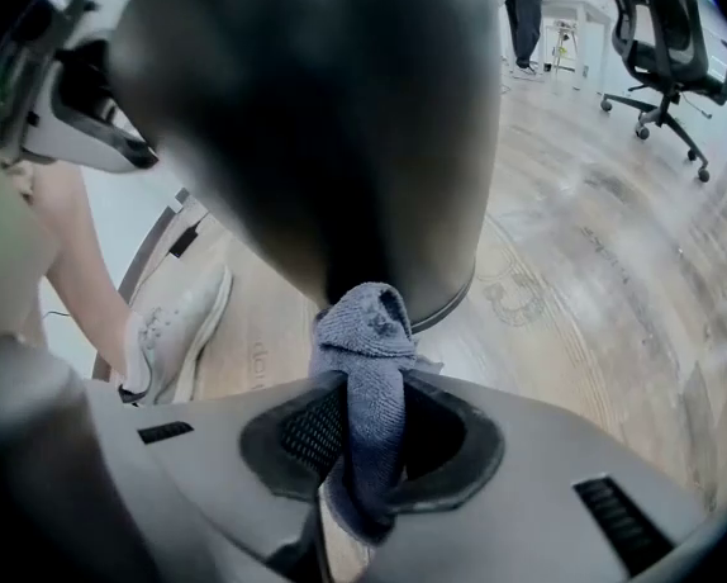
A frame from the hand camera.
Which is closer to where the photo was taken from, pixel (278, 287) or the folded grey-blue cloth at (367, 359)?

the folded grey-blue cloth at (367, 359)

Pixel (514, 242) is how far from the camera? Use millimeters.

202 mm

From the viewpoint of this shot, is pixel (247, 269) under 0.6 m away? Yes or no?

yes

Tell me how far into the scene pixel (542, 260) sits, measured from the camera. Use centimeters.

18.0 cm

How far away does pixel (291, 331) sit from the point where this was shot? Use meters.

0.251 m

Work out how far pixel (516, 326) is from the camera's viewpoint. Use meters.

0.164 m

